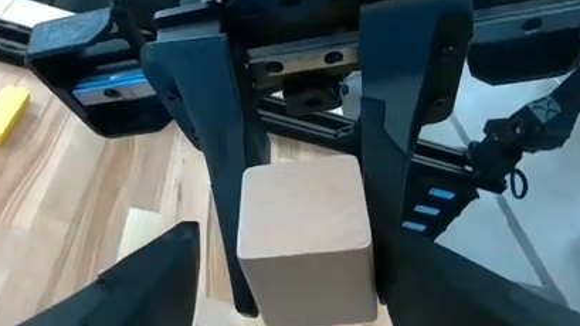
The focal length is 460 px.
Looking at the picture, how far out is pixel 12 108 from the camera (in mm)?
509

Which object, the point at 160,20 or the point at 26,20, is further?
the point at 26,20

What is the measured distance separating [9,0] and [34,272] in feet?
1.638

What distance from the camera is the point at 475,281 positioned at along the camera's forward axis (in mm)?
78

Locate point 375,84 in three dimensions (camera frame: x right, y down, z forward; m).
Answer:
(0.025, -0.024, 0.142)

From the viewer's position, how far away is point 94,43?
0.503 ft

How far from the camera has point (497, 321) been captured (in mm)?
67

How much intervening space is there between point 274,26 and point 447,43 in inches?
2.17

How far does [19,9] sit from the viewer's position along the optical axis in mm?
672

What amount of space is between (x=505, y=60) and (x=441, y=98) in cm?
3.0

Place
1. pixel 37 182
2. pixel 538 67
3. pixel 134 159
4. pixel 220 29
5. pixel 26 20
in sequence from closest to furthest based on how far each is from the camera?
1. pixel 220 29
2. pixel 538 67
3. pixel 37 182
4. pixel 134 159
5. pixel 26 20

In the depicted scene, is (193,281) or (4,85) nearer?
(193,281)

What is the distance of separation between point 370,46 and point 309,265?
72 mm

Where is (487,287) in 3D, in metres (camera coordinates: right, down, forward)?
(0.032, 0.020, 0.077)

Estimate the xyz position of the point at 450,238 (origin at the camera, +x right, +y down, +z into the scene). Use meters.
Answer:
(0.714, 0.341, 2.115)

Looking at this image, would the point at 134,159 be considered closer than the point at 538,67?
No

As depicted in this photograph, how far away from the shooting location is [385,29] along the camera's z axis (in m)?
0.139

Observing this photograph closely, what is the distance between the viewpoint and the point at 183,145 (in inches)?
23.49

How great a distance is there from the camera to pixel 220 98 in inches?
5.58

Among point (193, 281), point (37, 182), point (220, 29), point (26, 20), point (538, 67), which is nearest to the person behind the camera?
point (193, 281)

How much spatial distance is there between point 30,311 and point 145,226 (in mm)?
140

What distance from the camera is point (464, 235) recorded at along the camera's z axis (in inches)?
85.55

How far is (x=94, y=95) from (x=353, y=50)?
3.86 inches
